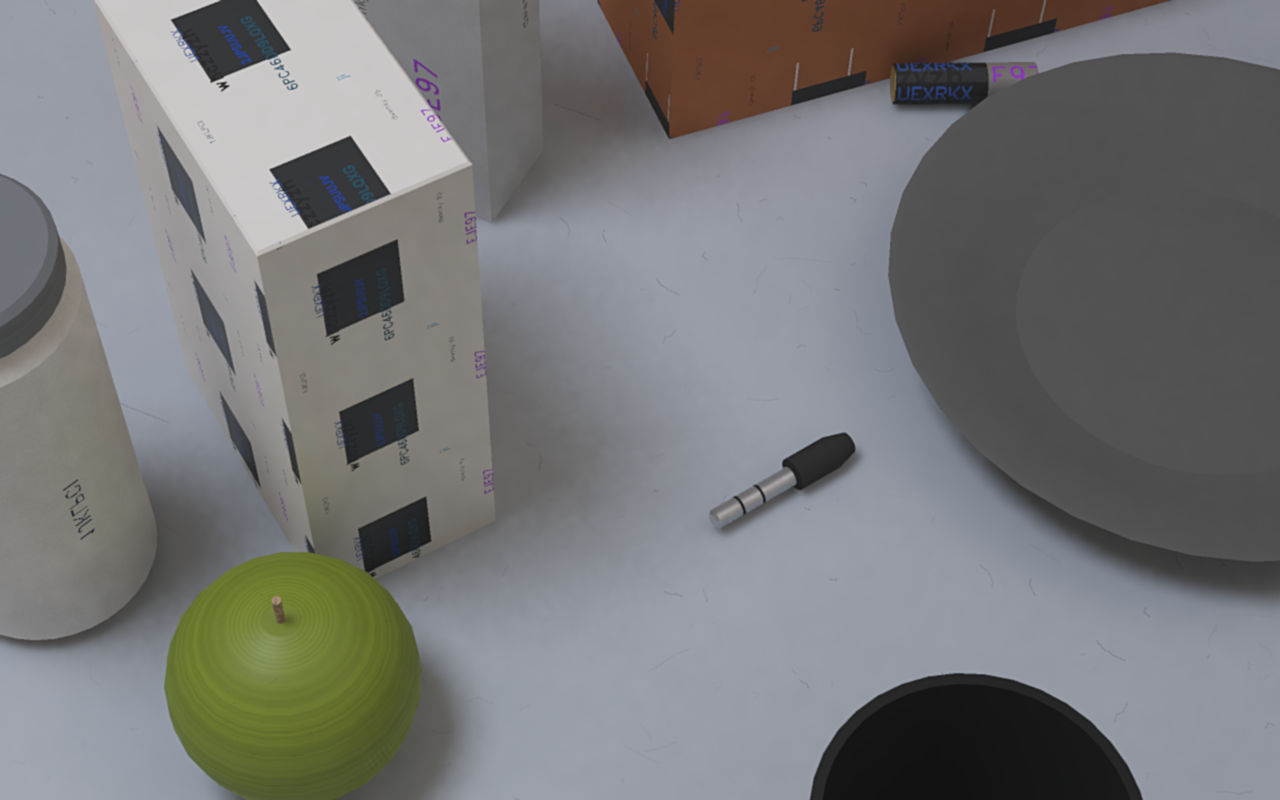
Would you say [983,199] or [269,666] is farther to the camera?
[983,199]

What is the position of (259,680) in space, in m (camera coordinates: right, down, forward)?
(-0.098, 0.073, 0.571)

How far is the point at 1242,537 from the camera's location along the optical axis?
2.131 ft

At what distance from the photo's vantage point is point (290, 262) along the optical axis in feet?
1.734

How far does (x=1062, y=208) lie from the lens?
74.1cm

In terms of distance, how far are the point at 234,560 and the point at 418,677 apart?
0.301ft

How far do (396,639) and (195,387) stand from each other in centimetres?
14.8

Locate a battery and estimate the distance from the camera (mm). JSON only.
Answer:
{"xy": [954, 81], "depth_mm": 764}

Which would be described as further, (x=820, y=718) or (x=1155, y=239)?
(x=1155, y=239)

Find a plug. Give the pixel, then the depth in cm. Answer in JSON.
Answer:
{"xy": [788, 477], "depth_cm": 67.3}

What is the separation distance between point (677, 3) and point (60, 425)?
25.3 cm

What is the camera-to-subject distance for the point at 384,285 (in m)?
0.555

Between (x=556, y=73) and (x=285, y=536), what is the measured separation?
0.209 meters

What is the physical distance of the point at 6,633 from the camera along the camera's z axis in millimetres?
637

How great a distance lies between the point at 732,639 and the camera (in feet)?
2.131

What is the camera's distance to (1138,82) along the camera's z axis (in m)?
0.754

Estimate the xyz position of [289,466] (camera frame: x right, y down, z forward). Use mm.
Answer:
(-96, 18, 606)

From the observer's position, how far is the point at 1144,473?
678mm

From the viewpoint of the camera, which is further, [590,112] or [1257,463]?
[590,112]
